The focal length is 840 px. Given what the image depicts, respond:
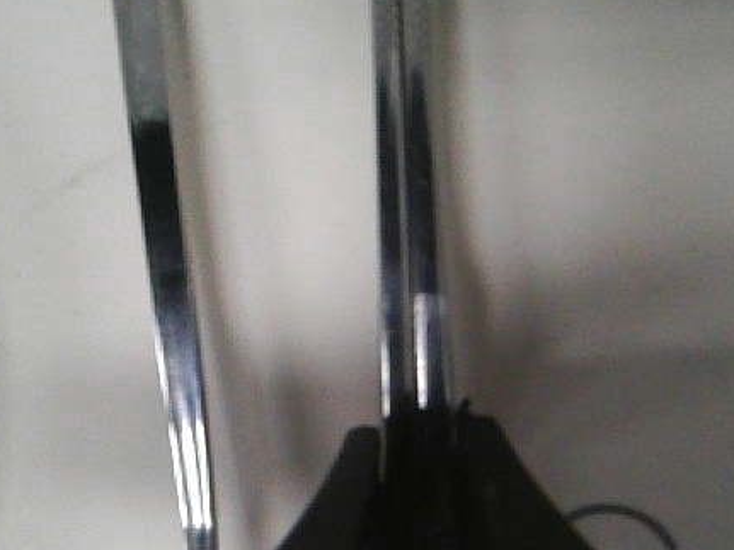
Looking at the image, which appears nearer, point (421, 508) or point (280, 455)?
point (421, 508)

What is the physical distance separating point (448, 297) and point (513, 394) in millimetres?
18

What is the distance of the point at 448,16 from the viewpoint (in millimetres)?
128

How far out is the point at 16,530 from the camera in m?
0.15

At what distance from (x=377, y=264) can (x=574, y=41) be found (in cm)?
4.6

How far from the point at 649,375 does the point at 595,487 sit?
20mm

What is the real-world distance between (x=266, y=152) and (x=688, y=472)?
0.08 m

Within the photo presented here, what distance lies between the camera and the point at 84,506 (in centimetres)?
14.8

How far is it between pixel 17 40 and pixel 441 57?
70 mm

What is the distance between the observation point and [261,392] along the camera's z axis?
0.14 metres

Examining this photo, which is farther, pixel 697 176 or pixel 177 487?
pixel 177 487

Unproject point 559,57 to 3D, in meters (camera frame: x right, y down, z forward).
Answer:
(0.029, -0.033, 0.125)

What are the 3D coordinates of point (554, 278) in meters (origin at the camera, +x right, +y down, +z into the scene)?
(0.029, 0.001, 0.129)

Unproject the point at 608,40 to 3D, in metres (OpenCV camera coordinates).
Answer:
(0.036, -0.035, 0.124)

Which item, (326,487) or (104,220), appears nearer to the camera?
(326,487)

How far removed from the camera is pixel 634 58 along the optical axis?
0.405ft

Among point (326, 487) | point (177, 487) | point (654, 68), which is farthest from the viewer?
point (177, 487)

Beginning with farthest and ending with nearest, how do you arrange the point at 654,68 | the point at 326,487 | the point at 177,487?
the point at 177,487 > the point at 654,68 > the point at 326,487

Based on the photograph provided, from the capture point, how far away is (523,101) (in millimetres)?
127

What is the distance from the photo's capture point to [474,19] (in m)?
0.13

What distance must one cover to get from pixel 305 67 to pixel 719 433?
0.09 meters

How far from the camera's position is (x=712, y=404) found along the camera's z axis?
0.414ft

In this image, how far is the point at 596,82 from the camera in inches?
4.91
